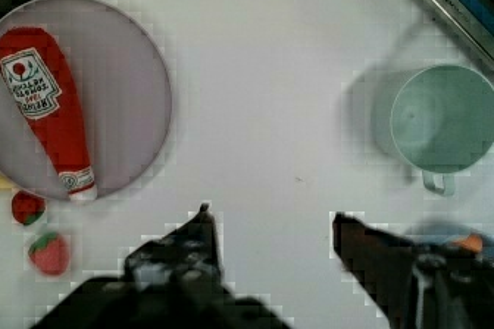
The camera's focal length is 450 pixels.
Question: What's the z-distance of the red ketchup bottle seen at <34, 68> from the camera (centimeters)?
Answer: Looks like 47.2 centimeters.

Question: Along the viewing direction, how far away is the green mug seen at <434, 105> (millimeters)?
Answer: Estimated at 561 millimeters.

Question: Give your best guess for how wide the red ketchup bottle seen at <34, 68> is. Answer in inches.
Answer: About 2.3 inches across.

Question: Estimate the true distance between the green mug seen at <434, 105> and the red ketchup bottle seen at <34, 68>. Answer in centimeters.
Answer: It comes to 47.2 centimeters.

